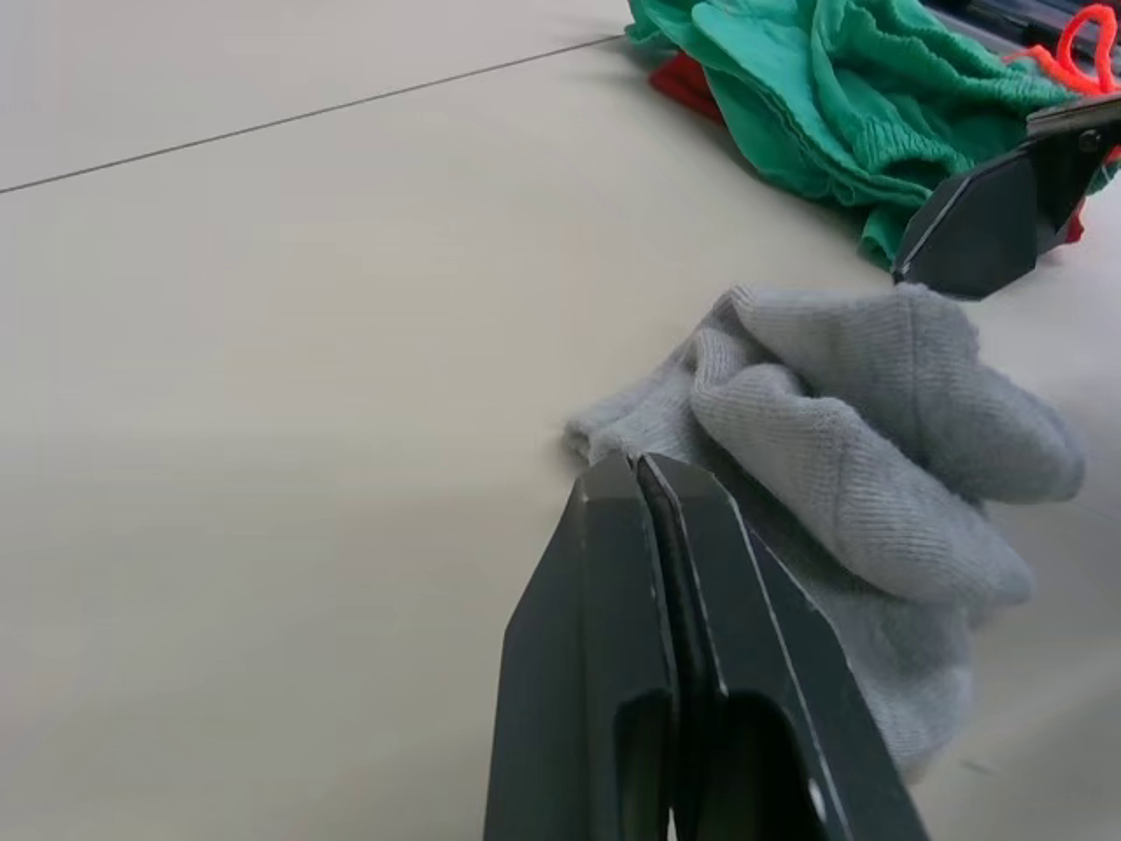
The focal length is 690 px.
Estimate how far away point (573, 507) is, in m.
0.078
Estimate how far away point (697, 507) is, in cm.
7.4
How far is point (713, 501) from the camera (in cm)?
7.5
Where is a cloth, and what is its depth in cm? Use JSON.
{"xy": [859, 403], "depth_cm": 13.8}
